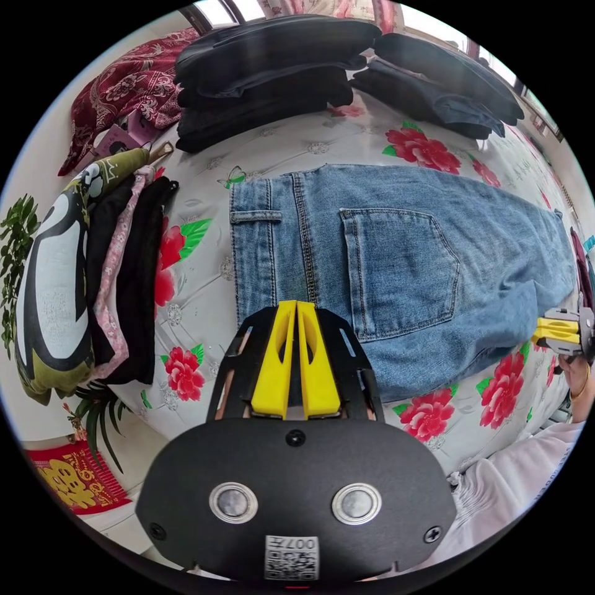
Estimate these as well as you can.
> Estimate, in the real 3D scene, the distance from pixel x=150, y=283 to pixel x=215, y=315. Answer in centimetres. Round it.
Around 15 centimetres
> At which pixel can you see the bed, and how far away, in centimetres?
x=298, y=152, 23 centimetres
